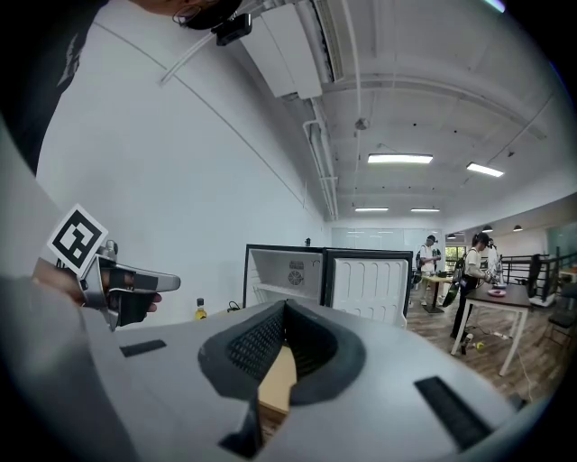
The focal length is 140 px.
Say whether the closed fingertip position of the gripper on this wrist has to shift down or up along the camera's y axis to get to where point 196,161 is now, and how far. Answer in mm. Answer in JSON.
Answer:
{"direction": "up", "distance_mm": 451}

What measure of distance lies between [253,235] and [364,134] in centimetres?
275.6

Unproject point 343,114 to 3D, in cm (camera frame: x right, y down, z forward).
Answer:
(94.5, -200.6, 179.4)

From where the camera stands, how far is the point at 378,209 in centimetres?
411.2

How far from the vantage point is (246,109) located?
0.952m

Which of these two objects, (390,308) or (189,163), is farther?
(189,163)

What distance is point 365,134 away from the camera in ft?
6.832

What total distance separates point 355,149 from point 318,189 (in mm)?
1411

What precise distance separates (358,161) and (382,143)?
2.539ft

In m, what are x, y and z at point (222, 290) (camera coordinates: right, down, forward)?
(-0.453, 0.399, 0.834)

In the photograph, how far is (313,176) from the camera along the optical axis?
10.394 ft

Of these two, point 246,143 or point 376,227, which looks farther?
point 376,227

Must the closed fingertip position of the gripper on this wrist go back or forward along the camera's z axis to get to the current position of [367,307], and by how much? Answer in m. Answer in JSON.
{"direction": "forward", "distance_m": 0.329}

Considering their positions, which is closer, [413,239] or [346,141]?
[346,141]

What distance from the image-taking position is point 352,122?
191.5cm

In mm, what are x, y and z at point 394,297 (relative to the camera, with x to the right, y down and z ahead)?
(426, 264, 434)

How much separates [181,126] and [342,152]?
3118 millimetres

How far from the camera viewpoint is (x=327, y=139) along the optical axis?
1.737 metres

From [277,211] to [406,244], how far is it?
15.178ft

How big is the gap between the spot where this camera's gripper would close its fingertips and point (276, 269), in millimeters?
719

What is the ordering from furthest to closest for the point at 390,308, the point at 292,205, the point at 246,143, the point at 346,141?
the point at 346,141
the point at 292,205
the point at 246,143
the point at 390,308

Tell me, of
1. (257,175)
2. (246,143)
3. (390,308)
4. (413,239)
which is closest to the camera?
(390,308)

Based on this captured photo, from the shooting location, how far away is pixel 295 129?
2.028 meters

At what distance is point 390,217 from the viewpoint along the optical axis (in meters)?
4.070

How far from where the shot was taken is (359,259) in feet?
1.503

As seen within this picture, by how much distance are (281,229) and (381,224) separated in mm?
4098

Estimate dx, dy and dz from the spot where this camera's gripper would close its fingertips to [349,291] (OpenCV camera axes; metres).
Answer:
(0.228, 0.166, 0.340)
